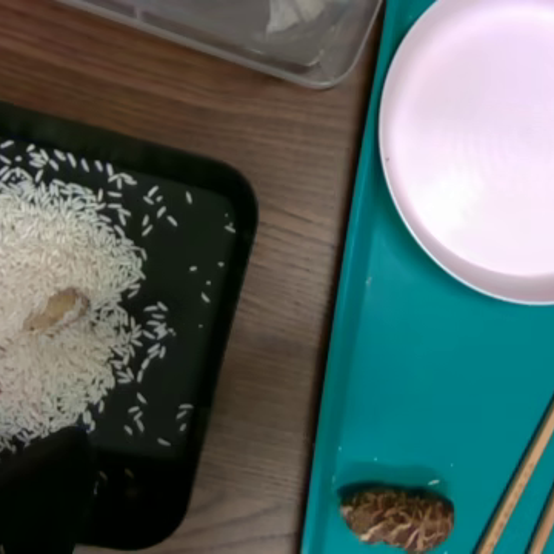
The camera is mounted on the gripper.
Out of the white bowl at (534, 117) and the small brown scrap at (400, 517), which is closer to where the gripper's fingertips are?
Answer:
the small brown scrap
Is the black tray at (143, 487) within 52 centimetres of the gripper's fingertips, taking the shortest straight path? Reply YES or NO.
Answer:
YES
